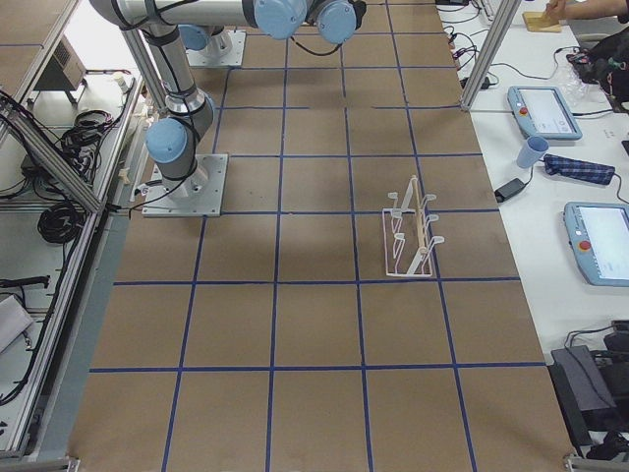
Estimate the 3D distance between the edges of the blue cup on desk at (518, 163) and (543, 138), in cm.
11.8
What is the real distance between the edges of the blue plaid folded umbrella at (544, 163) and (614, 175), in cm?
24.2
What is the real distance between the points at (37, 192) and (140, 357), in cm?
161.4
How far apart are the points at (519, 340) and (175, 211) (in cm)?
108.2
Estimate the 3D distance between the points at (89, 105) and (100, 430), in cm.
219.5
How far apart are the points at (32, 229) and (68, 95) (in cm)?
99.0
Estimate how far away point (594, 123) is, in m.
1.476
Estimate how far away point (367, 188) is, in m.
1.228
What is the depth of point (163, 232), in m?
1.149
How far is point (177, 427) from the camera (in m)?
0.882
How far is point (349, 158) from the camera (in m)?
1.296
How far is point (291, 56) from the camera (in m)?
1.575
